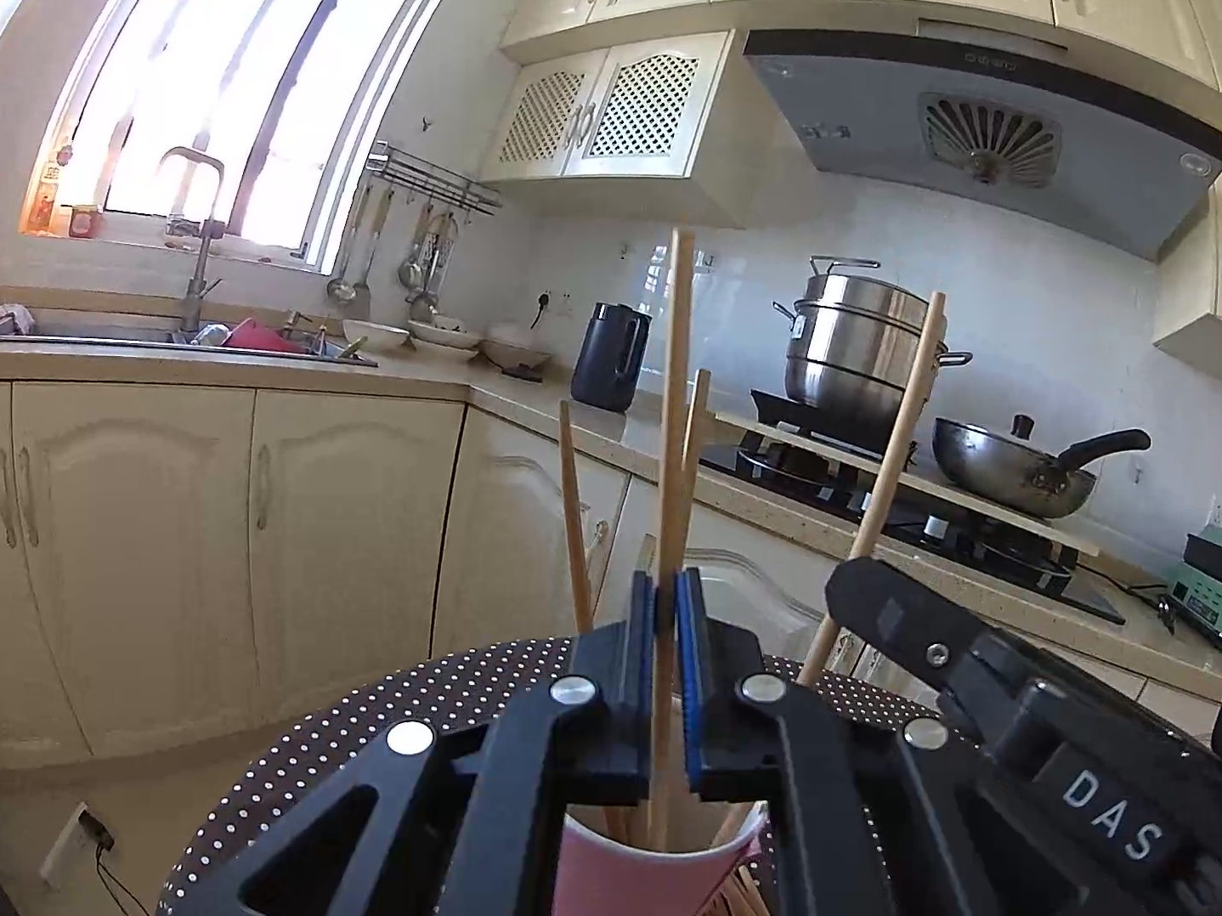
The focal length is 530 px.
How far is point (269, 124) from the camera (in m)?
0.85
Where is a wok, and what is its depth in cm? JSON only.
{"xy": [1020, 464], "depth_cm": 63.2}
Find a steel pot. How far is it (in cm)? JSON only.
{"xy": [857, 345], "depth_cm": 80.8}
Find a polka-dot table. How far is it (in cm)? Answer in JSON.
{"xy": [314, 743], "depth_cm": 19.8}
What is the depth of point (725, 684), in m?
0.08
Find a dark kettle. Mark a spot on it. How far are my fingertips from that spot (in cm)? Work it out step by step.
Where the fingertips would meet: at (657, 591), depth ≈ 13.1 cm
Dark kettle: at (610, 357), depth ≈ 112.3 cm
Ahead = object depth - fingertip depth = 112.3 - 13.1 = 99.2 cm
Right of the fingertips ≈ -10.3 cm
Down from the fingertips ≈ -24.7 cm
Total distance = √(ahead² + right² + down²) = √(99.2² + (-10.3)² + (-24.7)²) = 102.7 cm
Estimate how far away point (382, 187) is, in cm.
114.2
